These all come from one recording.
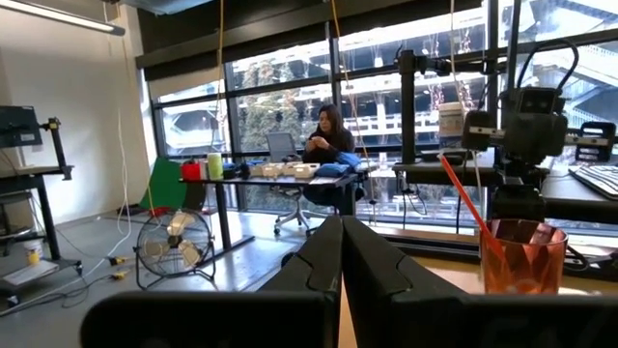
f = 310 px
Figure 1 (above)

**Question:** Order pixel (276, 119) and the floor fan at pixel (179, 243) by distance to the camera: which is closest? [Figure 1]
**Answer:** The floor fan at pixel (179, 243).

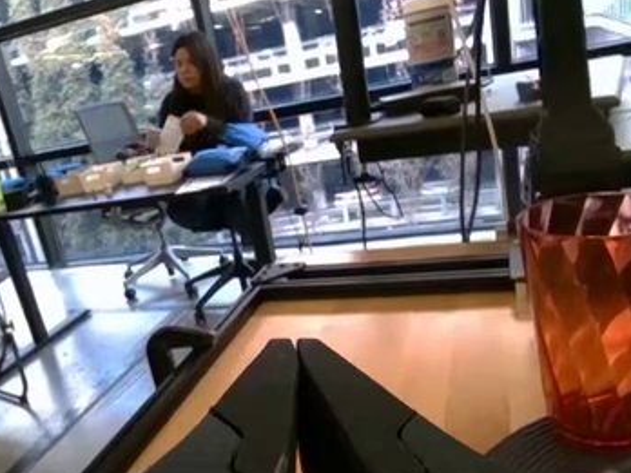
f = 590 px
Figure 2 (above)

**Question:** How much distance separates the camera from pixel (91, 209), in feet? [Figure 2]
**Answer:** 7.1 feet.

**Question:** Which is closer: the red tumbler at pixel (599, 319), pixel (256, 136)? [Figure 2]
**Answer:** The red tumbler at pixel (599, 319).

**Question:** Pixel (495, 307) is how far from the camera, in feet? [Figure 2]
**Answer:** 2.1 feet.

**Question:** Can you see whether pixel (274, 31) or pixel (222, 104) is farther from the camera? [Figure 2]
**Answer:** Pixel (274, 31).

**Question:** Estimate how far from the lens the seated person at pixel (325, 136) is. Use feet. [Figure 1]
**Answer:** 9.6 feet.

